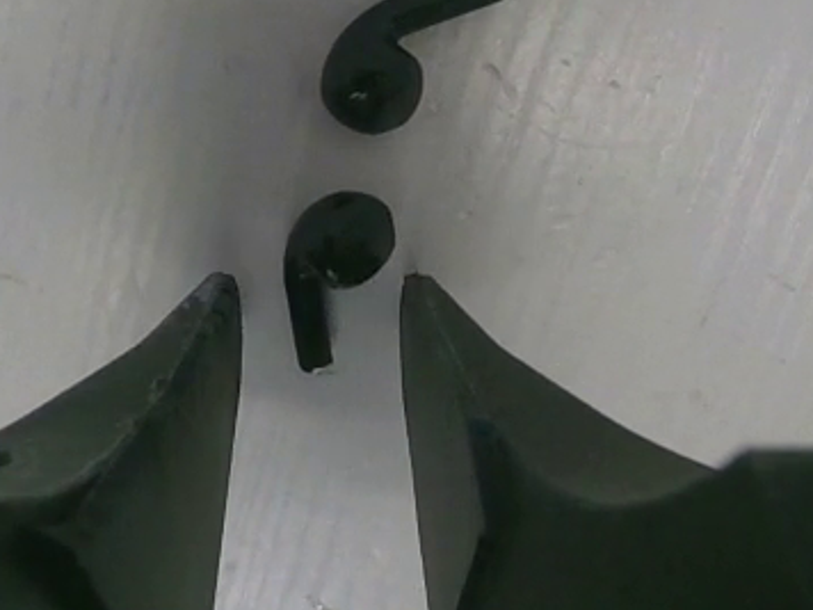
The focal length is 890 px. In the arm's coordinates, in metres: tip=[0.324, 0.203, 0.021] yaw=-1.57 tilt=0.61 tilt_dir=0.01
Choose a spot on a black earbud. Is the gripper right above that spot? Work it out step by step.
Black earbud: pixel (339, 245)
Spot straight below the gripper: (321, 294)
Gap right in the image ~ 0.003 m
Gap up in the image ~ 0.009 m
Image right, in the arm's axes = (cos(yaw), sin(yaw)) = (cos(-1.57), sin(-1.57)) = (0.001, -1.000)
Image up, in the arm's axes = (-sin(yaw), cos(yaw)) = (1.000, 0.001)
Move = gap right * image right + gap up * image up = 0.003 * (0.001, -1.000) + 0.009 * (1.000, 0.001) = (0.009, -0.003) m
Target = tip + move = (0.324, 0.203) + (0.009, -0.003) = (0.333, 0.200) m
Length of the move = sqrt(0.009**2 + (-0.003)**2) = 0.009 m
Lined up (within 0.02 m)? 0.009 < 0.02, so yes
